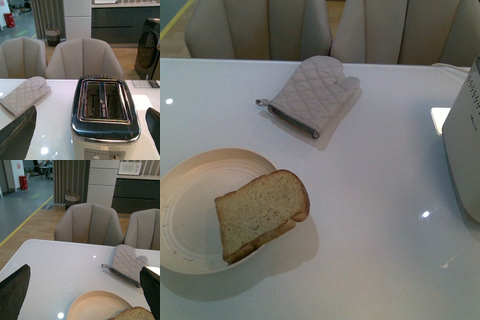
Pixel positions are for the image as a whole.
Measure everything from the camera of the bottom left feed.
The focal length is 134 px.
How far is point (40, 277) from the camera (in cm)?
56.7
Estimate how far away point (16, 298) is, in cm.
8.1
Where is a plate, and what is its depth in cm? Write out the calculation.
Pixel: (96, 306)
Edge pixels: (71, 305), (130, 305)
Span in pixels = 130 - 71 = 59 px
True span ≈ 19.3 cm
Distance = focal length * true span / span in pixels = 134 * 19.3 / 59 = 43.8 cm
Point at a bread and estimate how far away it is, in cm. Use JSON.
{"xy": [135, 313], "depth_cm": 38.3}
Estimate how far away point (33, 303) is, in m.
0.46
